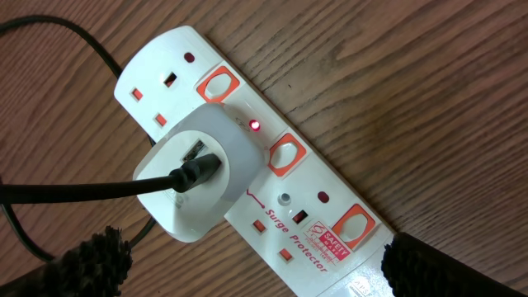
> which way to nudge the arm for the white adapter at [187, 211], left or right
Relative to the gripper, the white adapter at [187, 211] is on the left.
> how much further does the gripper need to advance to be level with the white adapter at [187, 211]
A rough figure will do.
The forward offset of the white adapter at [187, 211] from the gripper's fingertips along the gripper's pointing direction is 3cm.
